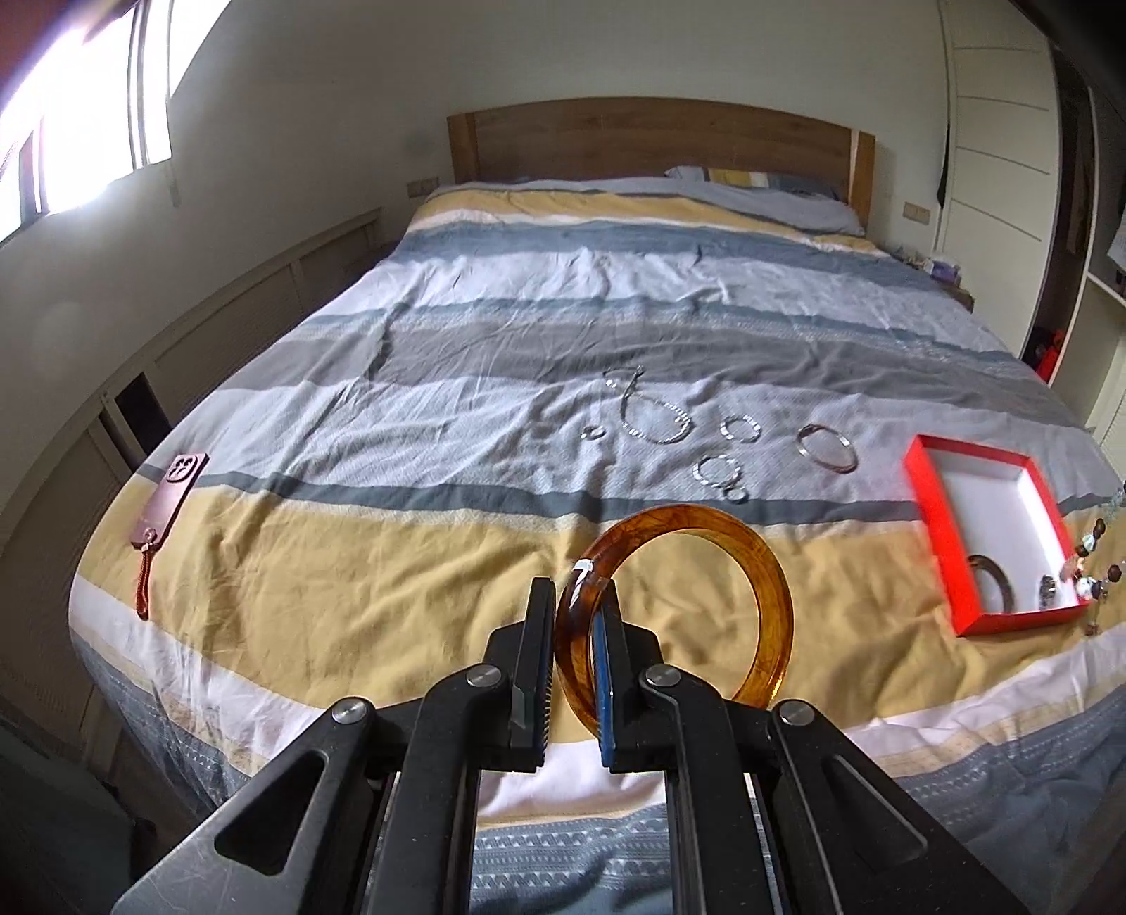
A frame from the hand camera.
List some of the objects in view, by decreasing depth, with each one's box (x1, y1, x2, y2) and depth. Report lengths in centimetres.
1. wooden headboard: [448, 97, 875, 227], 139.1 cm
2. striped pillow: [665, 165, 840, 200], 129.5 cm

